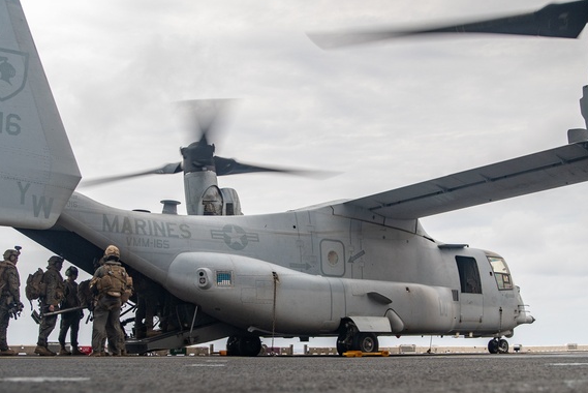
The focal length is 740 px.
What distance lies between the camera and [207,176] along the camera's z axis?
16.2m

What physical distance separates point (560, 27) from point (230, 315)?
7429 mm

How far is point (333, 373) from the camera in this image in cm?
475

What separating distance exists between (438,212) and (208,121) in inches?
211

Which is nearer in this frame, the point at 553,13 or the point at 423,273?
the point at 553,13

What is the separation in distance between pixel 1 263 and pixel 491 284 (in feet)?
33.9

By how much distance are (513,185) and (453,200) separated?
120 centimetres

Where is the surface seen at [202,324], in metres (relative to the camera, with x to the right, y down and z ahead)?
(-1.65, 2.29, 13.15)

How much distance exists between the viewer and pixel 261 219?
1371cm

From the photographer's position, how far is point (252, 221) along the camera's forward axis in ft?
44.6

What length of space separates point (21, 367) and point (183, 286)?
22.3ft

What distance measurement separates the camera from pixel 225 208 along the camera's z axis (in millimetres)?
15131

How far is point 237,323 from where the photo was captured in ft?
42.3

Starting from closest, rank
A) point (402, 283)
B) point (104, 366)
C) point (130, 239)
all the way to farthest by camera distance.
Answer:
point (104, 366) < point (130, 239) < point (402, 283)

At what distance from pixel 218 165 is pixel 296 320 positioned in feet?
19.8

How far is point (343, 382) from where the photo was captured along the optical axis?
3851mm

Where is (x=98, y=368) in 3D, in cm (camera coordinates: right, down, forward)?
(-145, 128, 546)

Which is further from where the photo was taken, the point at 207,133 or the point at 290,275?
the point at 207,133

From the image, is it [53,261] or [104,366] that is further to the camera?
[53,261]

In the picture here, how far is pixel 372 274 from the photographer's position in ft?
48.1

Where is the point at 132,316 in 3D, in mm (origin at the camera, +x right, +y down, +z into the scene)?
(-2951, 2213, 13478)

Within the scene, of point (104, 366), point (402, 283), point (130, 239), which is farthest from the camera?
point (402, 283)

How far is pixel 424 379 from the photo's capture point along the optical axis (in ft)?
13.5
